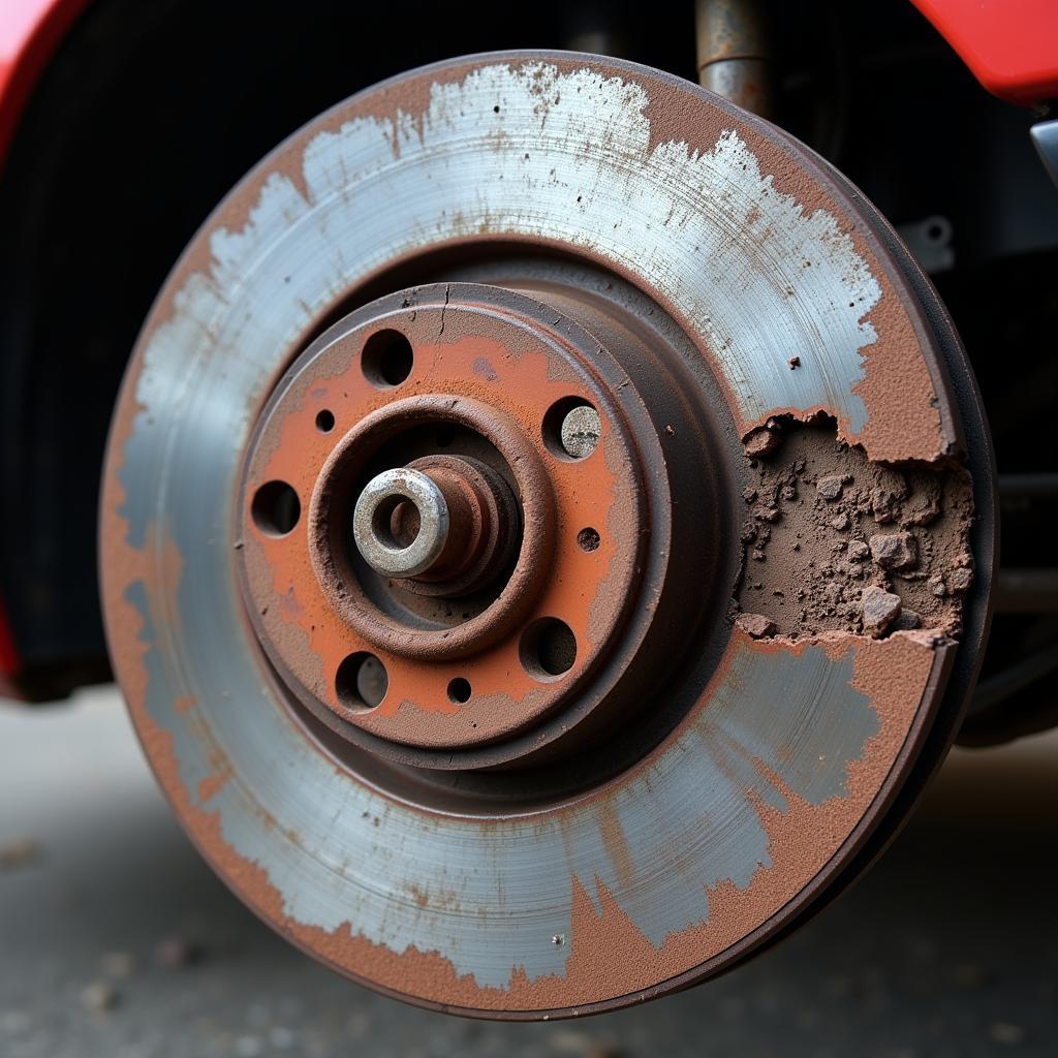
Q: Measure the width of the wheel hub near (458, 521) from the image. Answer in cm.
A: about 14.5 cm
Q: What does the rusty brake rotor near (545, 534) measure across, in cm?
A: about 29.0 cm
